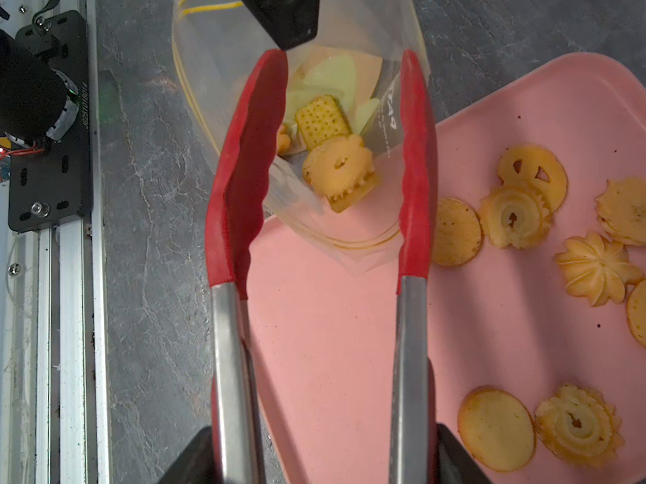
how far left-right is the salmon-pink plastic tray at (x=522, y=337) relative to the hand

Right 11.9 centimetres.

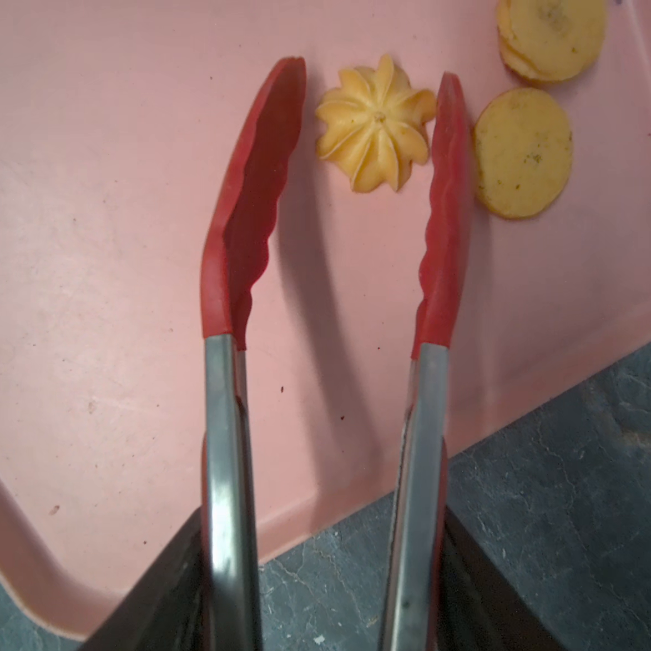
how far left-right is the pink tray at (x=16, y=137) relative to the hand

Left 10.4 centimetres.

